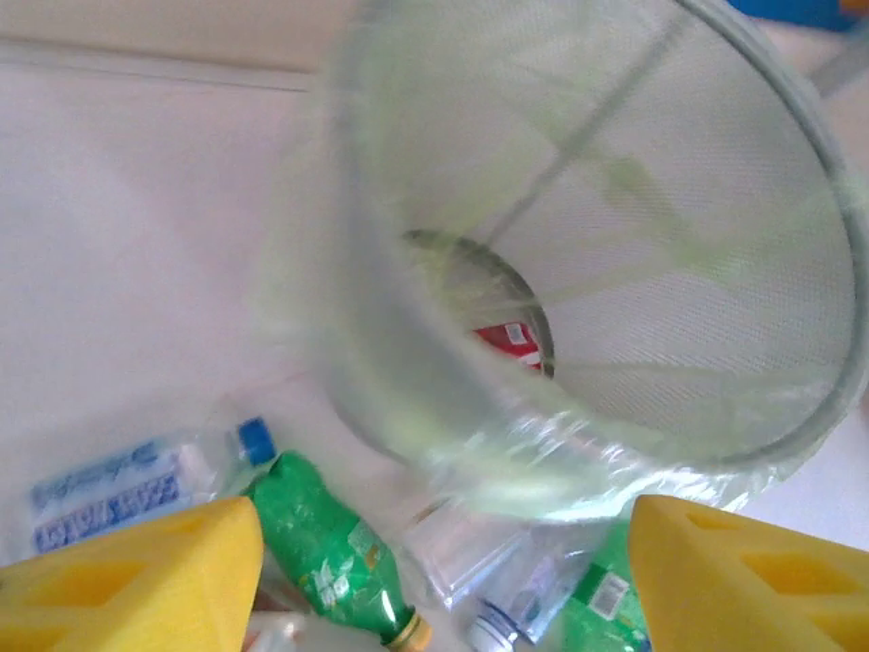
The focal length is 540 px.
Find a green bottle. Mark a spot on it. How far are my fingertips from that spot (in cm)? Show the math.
Where the fingertips would meet: at (444, 524), depth ≈ 9.4 cm
Green bottle: at (323, 546), depth ≈ 34.2 cm
Forward = object depth - fingertip depth = 34.2 - 9.4 = 24.8 cm
Right of the fingertips ≈ -7.3 cm
Down from the fingertips ≈ 10.7 cm
Distance = √(forward² + right² + down²) = √(24.8² + (-7.3)² + 10.7²) = 28.0 cm
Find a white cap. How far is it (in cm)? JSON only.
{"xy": [481, 625], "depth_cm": 38.1}
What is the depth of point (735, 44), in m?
0.286
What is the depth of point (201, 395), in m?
0.401
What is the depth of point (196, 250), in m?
0.435
